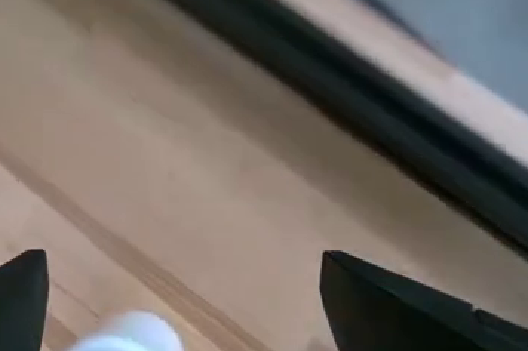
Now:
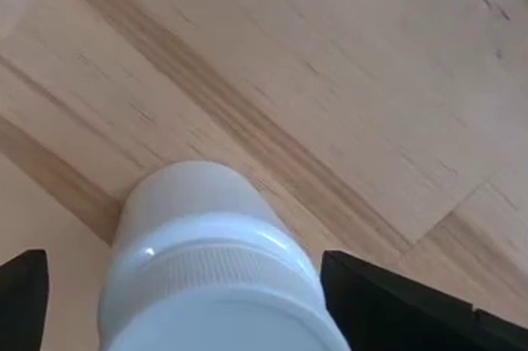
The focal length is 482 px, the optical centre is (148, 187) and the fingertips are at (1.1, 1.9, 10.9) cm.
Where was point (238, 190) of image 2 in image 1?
[147, 329]
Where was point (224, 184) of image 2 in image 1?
[140, 324]
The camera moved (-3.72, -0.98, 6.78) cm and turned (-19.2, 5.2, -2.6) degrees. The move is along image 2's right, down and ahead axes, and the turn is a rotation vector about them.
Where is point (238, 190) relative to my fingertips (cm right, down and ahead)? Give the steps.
Same point in image 1: (147, 329)
Lens distortion: small
Corrected for the turn = (147, 329) rotated by (19.2, -5.2, 2.6) degrees = (101, 163)
Parallax in x = 101 - 238 = -137 px
Pixels from centre = 101 - 148 = -47 px
Depth = (focal length * move right - pixels from centre * move ahead) / parallax = (482 * (-3.72) - (-47) * 6.78) / (-137) = (-1793.04 - (-318.66)) / (-137) = -1474.38 / (-137) = 10.8 cm
Right of the camera = (x - centre x) * depth / focal length = (238 - 148) * 10.8 / 482 = 2.0 cm
Down from the camera = (y - centre y) * depth / focal length = (190 - 187) * 10.8 / 482 = 0.1 cm
Offset = (right, down, depth) - fingertips = (2.0, 0.1, 10.8) - (1.1, 1.9, 10.9) = (0.9, -1.8, -0.1) cm
If I closed now, would that point be between the fingertips? maybe
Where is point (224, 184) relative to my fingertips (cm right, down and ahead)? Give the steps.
Same point in image 1: (140, 324)
Lens distortion: small
Corrected for the turn = (140, 324) rotated by (19.2, -5.2, 2.6) degrees = (94, 158)
Parallax in x = 94 - 224 = -130 px
Pixels from centre = 94 - 148 = -54 px
Depth = (focal length * move right - pixels from centre * move ahead) / parallax = (482 * (-3.72) - (-54) * 6.78) / (-130) = (-1793.04 - (-366.12)) / (-130) = -1426.92 / (-130) = 11.0 cm
Right of the camera = (x - centre x) * depth / focal length = (224 - 148) * 11.0 / 482 = 1.7 cm
Down from the camera = (y - centre y) * depth / focal length = (184 - 187) * 11.0 / 482 = -0.1 cm
Offset = (right, down, depth) - fingertips = (1.7, -0.1, 11.0) - (1.1, 1.9, 10.9) = (0.6, -2.0, 0.1) cm
If I closed now, would that point be between the fingertips? no
